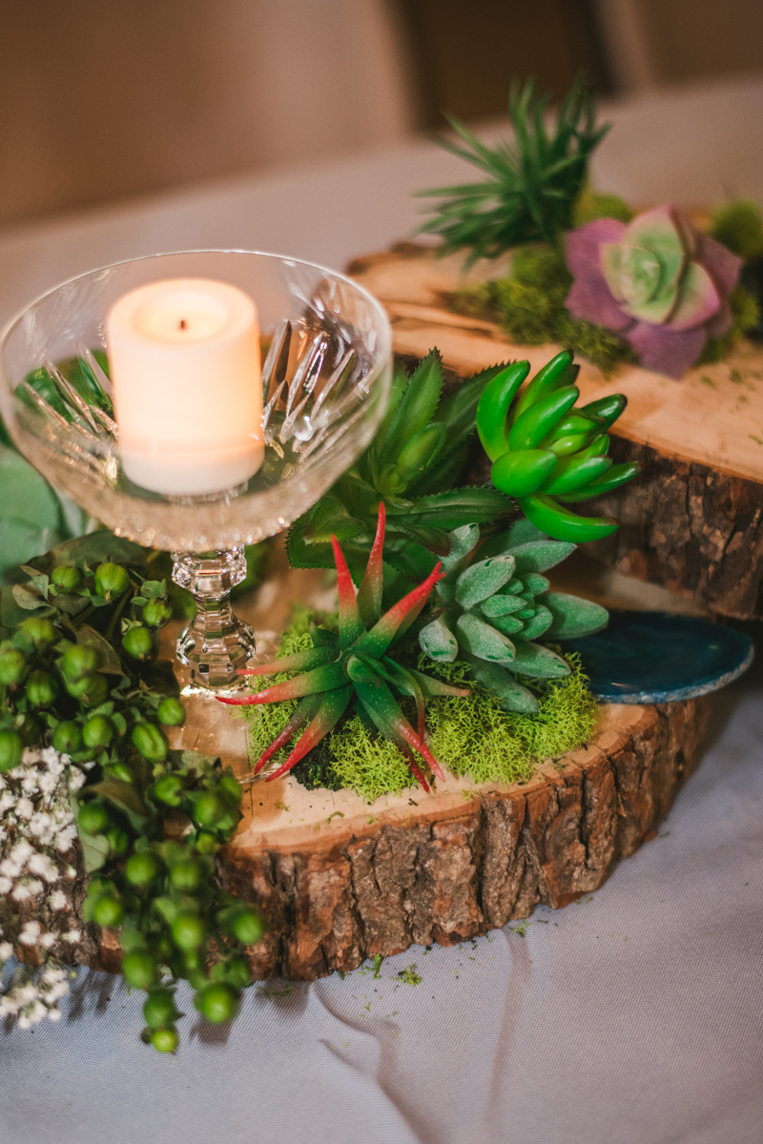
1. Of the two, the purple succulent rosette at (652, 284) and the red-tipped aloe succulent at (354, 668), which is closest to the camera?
the red-tipped aloe succulent
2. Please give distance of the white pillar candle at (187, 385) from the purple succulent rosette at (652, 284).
roughly 7.8 in
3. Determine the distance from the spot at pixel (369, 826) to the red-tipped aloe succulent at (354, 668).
roughly 1.8 in
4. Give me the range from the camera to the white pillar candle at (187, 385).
roughly 14.7 in
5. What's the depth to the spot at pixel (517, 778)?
roughly 16.2 in
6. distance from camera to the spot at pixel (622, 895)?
roughly 17.5 in
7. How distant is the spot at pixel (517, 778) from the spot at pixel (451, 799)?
roughly 0.8 in
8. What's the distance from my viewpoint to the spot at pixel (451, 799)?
roughly 15.9 in
